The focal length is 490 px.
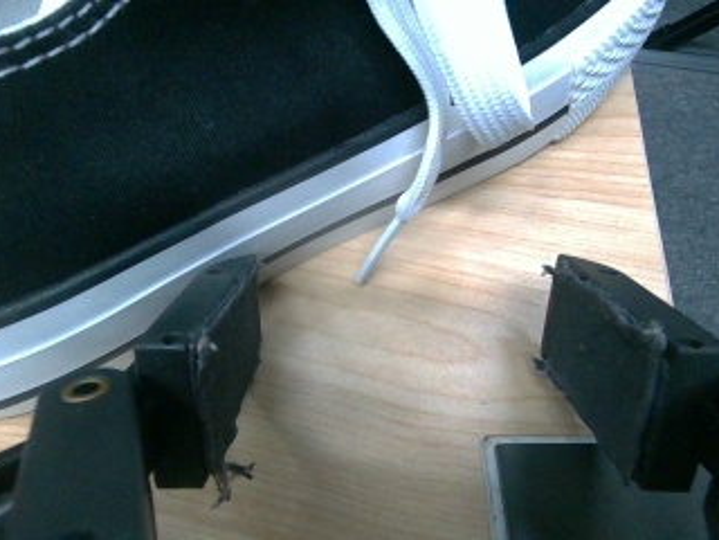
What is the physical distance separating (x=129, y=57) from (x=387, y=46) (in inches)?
1.92

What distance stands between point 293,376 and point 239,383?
37 mm

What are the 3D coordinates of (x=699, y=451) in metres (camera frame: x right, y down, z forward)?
(0.048, 0.025, 0.068)

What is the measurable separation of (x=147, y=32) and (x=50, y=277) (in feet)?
0.14

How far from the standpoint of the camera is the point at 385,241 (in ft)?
0.39

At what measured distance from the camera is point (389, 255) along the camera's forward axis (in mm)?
132

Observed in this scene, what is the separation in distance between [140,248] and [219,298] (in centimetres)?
2.4

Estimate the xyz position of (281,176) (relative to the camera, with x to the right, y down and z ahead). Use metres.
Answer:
(-0.016, -0.019, 0.099)

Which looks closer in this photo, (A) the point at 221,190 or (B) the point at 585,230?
(A) the point at 221,190

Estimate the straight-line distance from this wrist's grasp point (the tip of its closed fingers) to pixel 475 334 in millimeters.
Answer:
25

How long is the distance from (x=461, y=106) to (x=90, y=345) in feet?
0.29

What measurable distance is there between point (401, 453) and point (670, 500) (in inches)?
1.97

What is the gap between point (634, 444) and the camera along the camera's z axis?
7.0 centimetres

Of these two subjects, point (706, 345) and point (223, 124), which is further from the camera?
point (223, 124)

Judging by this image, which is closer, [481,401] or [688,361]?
[688,361]

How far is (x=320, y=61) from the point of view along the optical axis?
0.09 metres

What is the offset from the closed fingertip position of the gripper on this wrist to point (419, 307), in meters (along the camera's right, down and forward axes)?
(0.008, 0.003, 0.012)

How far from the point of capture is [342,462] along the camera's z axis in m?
0.11

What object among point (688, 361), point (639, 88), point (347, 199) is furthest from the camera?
point (639, 88)

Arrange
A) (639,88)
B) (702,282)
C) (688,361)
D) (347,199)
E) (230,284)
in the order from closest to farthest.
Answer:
(688,361) → (230,284) → (347,199) → (702,282) → (639,88)

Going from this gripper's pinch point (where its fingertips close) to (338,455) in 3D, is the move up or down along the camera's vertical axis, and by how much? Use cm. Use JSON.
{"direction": "down", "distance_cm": 3.4}

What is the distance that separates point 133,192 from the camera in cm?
8.5

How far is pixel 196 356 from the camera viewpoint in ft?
0.21

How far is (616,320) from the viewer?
0.243 ft

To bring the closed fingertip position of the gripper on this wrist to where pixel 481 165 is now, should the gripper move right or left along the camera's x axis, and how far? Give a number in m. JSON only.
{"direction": "right", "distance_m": 0.025}

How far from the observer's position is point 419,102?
0.350ft

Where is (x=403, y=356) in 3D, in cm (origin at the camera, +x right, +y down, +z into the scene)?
(1.1, 2.1, 11.8)
